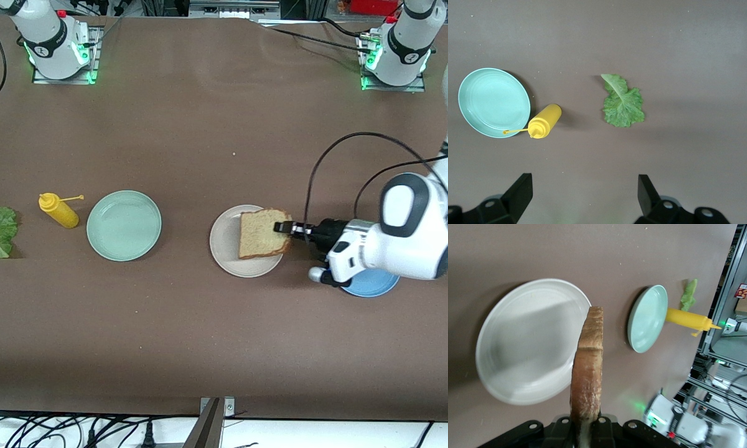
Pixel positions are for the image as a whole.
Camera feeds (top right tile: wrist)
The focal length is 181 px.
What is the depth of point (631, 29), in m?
0.458
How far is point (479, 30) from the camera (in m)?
0.466
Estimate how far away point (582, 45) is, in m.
0.471
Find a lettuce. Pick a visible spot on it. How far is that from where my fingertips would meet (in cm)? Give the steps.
Where the fingertips would meet: pixel (586, 178), depth ~ 16.4 cm
Lettuce: pixel (621, 103), depth ~ 49.7 cm
Forward = object depth - fingertip depth = 49.7 - 16.4 = 33.3 cm
Right of the fingertips ~ 7.5 cm
Down from the fingertips ~ -8.6 cm
Straight-line distance = sqrt(forward**2 + right**2 + down**2) = sqrt(33.3**2 + 7.5**2 + (-8.6)**2) = 35.2 cm
